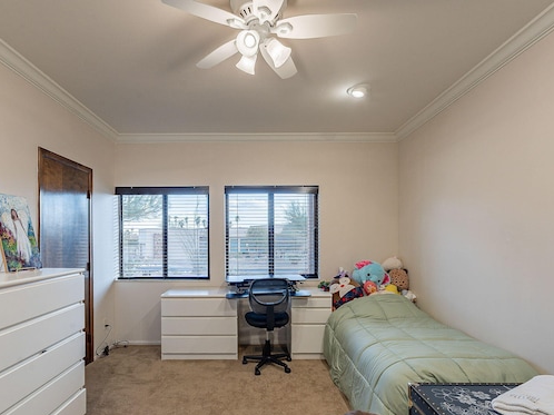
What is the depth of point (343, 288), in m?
3.512
